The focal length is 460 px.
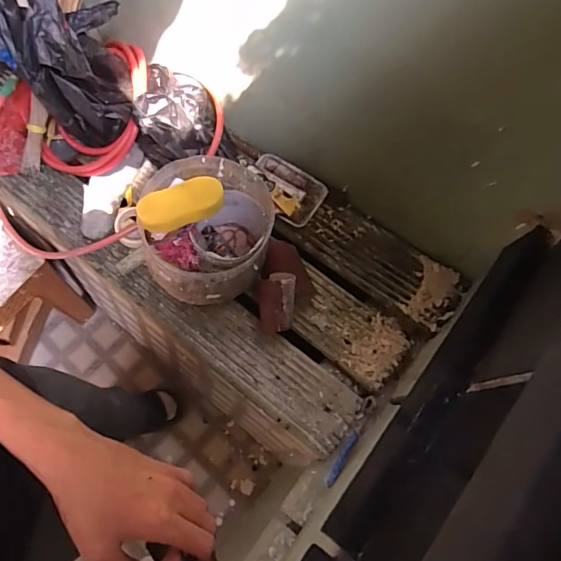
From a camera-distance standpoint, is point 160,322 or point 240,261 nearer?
point 240,261

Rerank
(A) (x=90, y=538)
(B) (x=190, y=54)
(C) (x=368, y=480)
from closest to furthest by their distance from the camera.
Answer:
(A) (x=90, y=538), (C) (x=368, y=480), (B) (x=190, y=54)

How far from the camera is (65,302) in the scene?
1.223m

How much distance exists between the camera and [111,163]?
98.3 cm

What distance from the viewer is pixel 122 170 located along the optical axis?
981mm

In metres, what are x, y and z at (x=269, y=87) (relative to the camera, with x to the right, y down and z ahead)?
(-0.034, -0.394, 0.949)

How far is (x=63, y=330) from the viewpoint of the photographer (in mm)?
1400

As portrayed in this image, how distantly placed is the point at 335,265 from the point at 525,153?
39.7 cm

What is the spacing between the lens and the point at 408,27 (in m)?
0.728

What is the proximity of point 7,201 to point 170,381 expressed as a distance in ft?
2.333

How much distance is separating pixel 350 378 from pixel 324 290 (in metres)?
0.191

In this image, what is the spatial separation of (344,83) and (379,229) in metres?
0.332

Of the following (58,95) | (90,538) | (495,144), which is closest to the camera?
(90,538)

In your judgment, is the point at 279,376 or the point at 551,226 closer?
the point at 551,226

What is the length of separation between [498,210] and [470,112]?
18.7cm

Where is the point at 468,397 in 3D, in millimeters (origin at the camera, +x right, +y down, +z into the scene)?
(245, 161, 693)

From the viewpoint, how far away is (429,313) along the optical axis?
40.27 inches

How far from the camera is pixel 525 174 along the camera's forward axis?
2.590ft

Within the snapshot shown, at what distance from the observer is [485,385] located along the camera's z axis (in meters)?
0.668

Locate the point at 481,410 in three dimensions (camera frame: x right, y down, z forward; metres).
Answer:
(0.255, 0.174, 0.674)

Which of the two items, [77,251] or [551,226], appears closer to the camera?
[551,226]

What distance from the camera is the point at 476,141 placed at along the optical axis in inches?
31.49

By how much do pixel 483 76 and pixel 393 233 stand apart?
39.7cm
